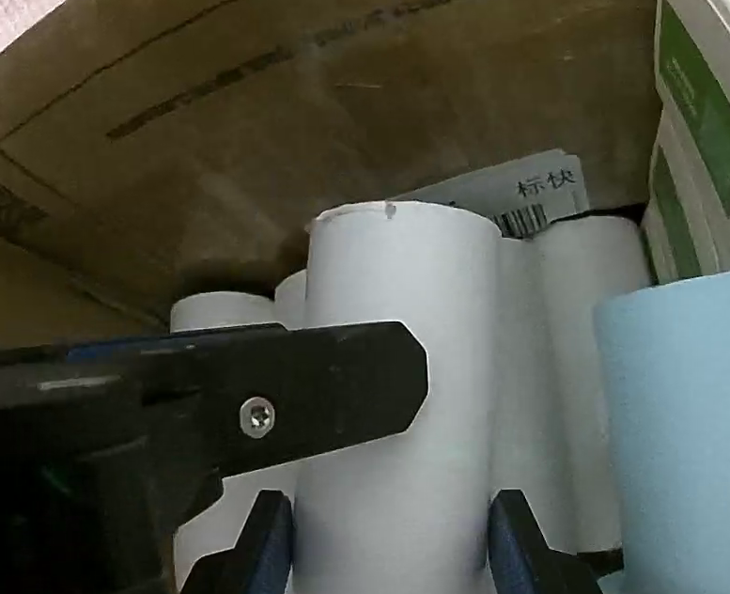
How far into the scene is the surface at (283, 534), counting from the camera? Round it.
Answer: Its depth is about 10 centimeters.
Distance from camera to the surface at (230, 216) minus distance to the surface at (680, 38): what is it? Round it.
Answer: The surface at (230, 216) sits 7 centimeters further back.
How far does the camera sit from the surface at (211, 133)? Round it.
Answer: I'd say 13 centimeters.
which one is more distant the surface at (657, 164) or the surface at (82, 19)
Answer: Probably the surface at (657, 164).
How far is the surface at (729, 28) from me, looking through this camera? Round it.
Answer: It's roughly 7 centimeters from the lens.
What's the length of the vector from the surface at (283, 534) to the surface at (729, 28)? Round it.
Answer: Best guess: 12 centimeters.
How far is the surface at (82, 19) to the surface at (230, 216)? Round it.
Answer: Straight line: 7 centimeters.
